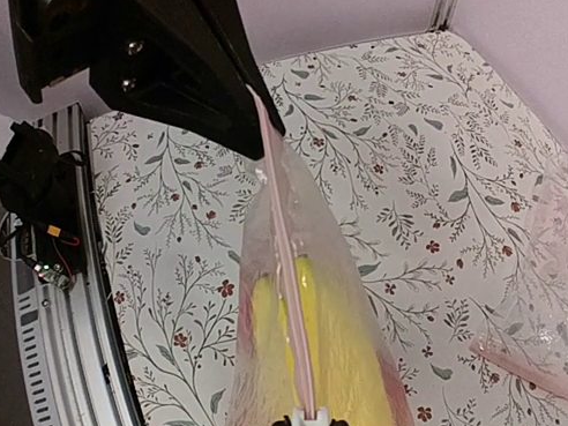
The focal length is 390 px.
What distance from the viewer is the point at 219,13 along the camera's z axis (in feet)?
0.423

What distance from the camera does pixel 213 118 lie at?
0.146 meters

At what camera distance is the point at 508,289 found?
420 mm

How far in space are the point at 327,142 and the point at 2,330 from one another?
0.505 metres

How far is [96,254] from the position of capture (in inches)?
18.02

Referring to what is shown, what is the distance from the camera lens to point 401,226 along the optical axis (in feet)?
1.532

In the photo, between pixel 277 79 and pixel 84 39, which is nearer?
pixel 84 39

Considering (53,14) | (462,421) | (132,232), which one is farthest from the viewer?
(132,232)

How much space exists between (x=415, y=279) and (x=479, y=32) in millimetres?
536

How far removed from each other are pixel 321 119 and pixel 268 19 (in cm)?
21.8

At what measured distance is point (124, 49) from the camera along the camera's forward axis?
12.9cm

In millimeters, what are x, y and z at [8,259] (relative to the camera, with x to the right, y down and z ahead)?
(-382, 58, 451)

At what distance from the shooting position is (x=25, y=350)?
0.390 metres

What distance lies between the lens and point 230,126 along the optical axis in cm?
14.1

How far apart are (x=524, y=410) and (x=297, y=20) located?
2.222ft

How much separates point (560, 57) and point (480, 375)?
510mm

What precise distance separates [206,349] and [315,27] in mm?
569

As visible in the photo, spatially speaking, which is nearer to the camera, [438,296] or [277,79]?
[438,296]

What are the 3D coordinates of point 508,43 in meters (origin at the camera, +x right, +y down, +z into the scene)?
(0.403, -0.317, 0.592)

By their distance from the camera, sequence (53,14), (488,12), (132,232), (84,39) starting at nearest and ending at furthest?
(53,14)
(84,39)
(132,232)
(488,12)

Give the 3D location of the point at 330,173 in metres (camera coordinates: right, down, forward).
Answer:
(0.061, -0.051, 0.509)

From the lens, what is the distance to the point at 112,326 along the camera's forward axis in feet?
1.349

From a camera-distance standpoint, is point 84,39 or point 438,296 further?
point 438,296
